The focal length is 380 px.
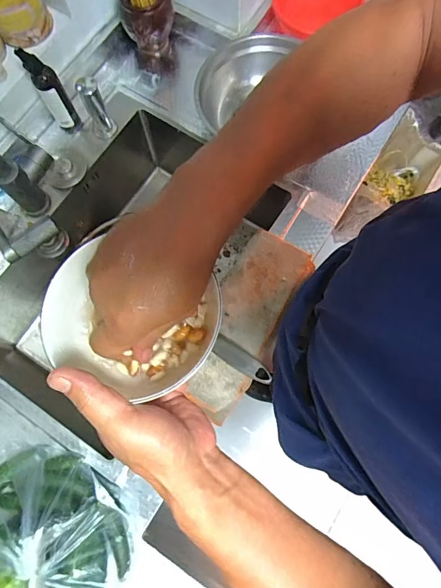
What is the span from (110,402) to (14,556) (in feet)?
1.24

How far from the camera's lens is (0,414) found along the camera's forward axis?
609 mm

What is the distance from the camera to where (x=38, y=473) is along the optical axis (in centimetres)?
55.1

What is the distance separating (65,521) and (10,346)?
42.4 centimetres

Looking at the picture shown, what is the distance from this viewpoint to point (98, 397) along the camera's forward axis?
10.08 inches

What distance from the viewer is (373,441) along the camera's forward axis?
10.58 inches

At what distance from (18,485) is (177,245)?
19.23 inches

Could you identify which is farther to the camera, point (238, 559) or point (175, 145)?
point (175, 145)

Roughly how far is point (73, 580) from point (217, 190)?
0.53 meters

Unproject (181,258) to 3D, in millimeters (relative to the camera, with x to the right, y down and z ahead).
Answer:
(-26, -24, 254)

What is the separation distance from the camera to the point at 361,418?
0.28 meters

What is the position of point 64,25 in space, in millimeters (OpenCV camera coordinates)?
(-278, -480, 678)

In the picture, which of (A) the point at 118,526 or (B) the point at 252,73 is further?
(B) the point at 252,73

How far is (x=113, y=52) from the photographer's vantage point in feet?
2.53

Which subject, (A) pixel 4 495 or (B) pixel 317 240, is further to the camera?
(B) pixel 317 240

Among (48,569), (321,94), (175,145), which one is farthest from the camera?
(175,145)

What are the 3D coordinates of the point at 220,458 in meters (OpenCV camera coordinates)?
(0.000, 0.129, 0.298)

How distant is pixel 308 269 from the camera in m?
0.66

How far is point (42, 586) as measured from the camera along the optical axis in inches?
18.38

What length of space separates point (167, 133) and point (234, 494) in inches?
28.55

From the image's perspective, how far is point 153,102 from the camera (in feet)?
2.47

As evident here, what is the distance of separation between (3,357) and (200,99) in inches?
23.88

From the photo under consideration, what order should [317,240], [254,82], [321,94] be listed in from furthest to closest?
[317,240] > [254,82] > [321,94]
